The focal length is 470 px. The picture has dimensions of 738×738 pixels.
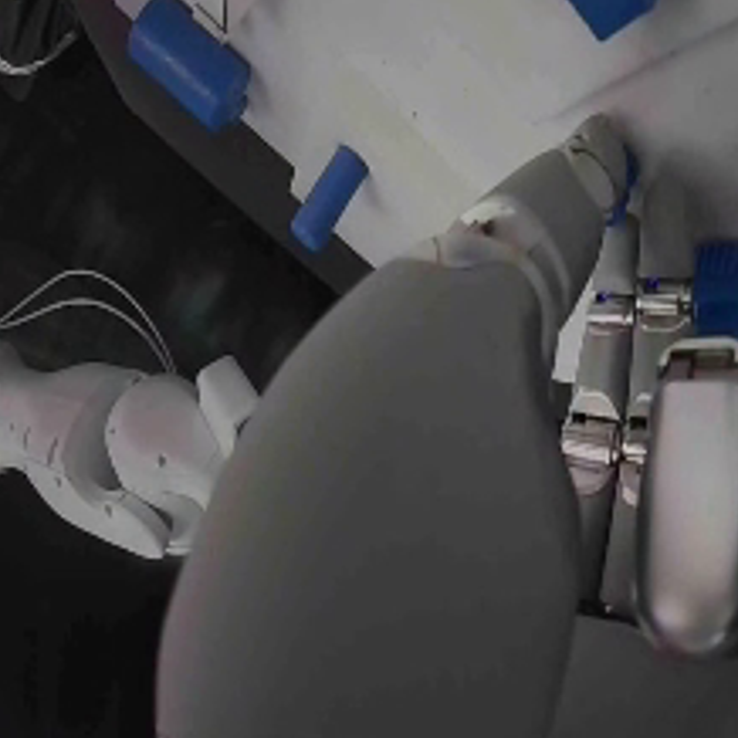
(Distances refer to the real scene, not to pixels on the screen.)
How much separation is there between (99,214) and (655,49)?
114.9cm

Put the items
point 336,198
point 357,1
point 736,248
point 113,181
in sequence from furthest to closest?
point 113,181
point 336,198
point 357,1
point 736,248

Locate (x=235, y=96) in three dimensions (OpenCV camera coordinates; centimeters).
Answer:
(-6.9, -10.1, 20.7)

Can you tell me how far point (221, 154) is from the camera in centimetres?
39.4

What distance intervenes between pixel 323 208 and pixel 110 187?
40.45 inches

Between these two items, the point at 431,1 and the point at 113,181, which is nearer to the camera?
the point at 431,1

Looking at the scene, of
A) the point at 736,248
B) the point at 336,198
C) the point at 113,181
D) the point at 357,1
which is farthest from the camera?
the point at 113,181

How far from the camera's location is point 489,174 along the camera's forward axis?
148mm

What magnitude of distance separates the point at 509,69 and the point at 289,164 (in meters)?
0.222

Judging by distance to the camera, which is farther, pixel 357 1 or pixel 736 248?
pixel 357 1

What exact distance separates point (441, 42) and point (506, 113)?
2.5 centimetres

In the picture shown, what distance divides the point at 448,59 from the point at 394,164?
2.31 inches

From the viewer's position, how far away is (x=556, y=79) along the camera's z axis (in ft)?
0.297

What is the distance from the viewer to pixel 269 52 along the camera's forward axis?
0.184 metres

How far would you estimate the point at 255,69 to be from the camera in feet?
0.667

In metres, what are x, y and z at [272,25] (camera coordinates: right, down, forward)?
(-0.044, -0.106, 0.165)

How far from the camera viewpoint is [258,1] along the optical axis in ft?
0.518

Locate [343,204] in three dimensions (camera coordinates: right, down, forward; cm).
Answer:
(-1.1, -5.0, 17.7)

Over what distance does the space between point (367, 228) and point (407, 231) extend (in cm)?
3.5

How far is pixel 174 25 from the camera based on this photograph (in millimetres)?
190

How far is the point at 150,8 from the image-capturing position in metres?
0.189

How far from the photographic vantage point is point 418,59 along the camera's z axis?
5.02 inches

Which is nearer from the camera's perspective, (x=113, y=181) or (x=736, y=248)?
(x=736, y=248)
